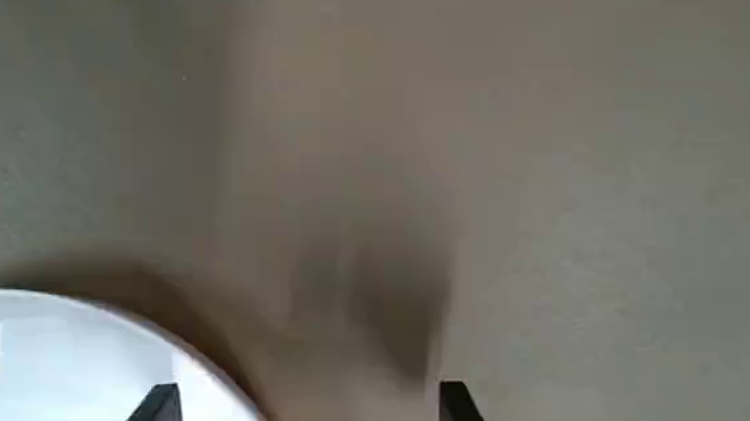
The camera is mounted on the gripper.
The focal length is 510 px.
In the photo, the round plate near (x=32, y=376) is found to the left of the gripper.
